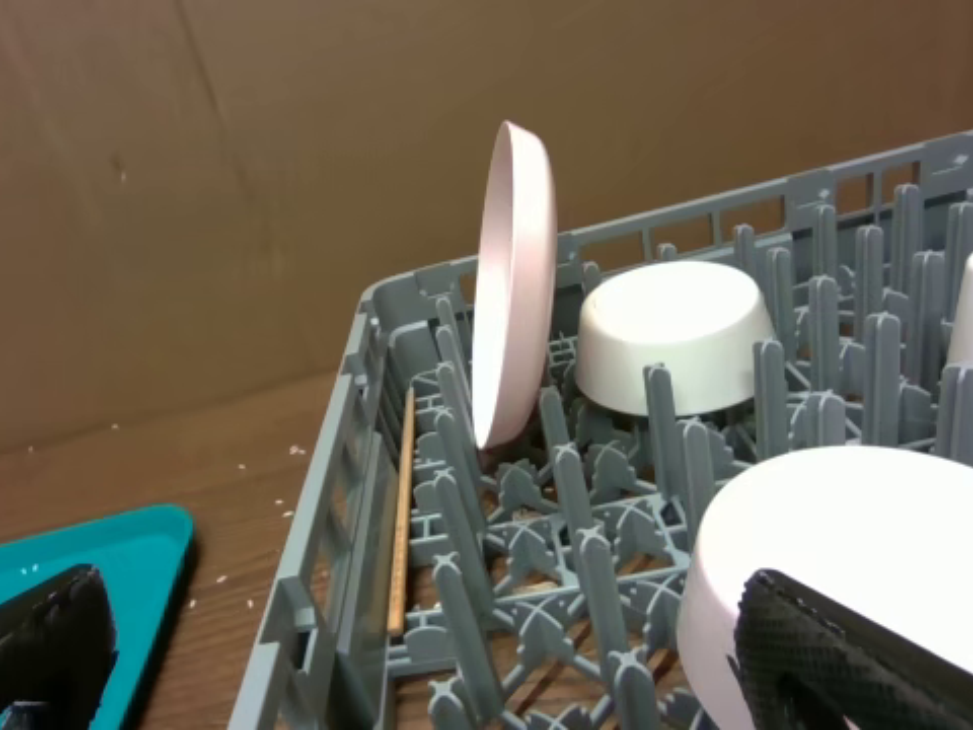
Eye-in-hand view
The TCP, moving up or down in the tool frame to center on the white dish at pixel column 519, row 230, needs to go 0.003 m up.
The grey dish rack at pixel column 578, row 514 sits 0.200 m from the gripper's fingertips.
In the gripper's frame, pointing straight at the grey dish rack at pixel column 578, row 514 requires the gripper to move down.
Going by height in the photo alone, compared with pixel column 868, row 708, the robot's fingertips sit higher.
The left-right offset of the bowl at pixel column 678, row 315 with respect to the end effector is 0.137 m to the right.
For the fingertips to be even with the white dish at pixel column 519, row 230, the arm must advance 0.220 m.
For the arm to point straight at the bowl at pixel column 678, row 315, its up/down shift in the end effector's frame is 0.054 m down.
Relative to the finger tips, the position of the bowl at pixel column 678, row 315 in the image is higher.
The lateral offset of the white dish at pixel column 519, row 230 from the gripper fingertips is 0.042 m to the right.
